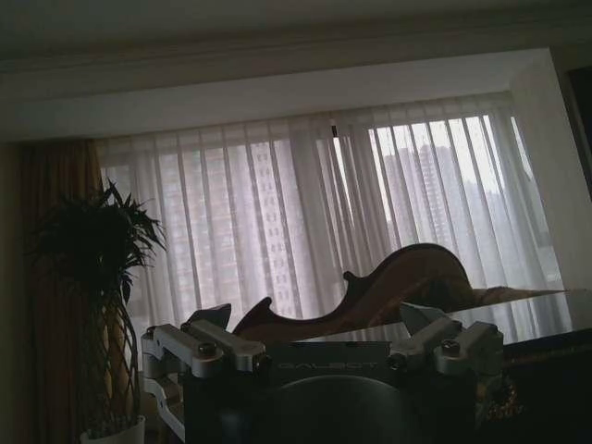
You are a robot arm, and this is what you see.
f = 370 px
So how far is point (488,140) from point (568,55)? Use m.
Around 0.94 m.

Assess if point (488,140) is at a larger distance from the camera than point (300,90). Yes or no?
Yes.

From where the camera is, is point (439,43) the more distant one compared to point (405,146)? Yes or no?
No.

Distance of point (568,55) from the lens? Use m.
Around 2.39 m.

